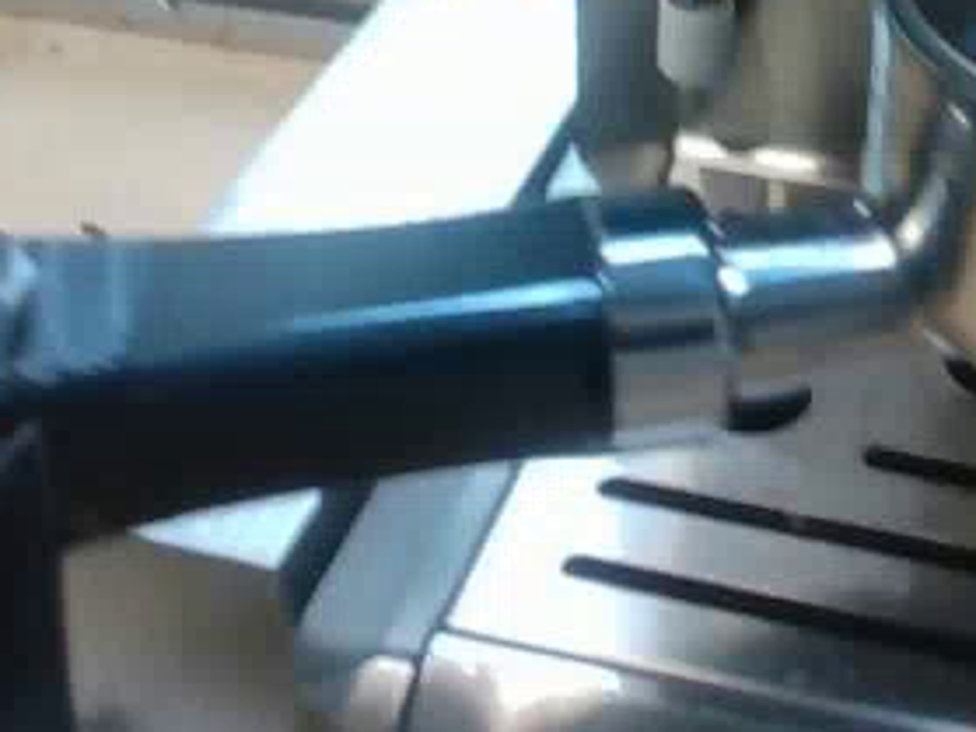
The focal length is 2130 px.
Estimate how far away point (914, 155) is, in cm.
21.5
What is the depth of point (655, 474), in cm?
31.7
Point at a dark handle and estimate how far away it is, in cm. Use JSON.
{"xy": [187, 369], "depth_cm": 19.6}
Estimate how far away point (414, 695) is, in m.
0.29
